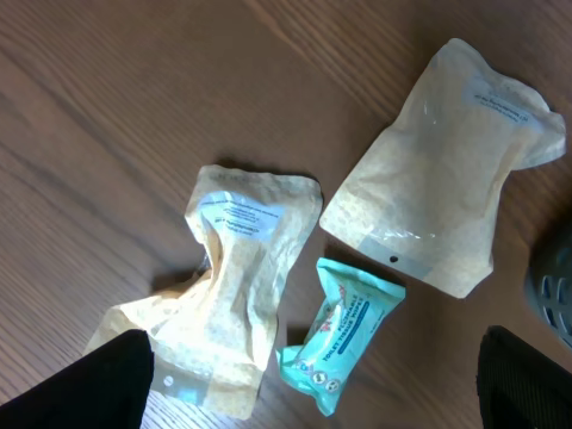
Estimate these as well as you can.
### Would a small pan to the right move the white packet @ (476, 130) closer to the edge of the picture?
no

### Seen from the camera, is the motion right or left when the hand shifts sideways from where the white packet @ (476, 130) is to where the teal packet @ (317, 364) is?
left

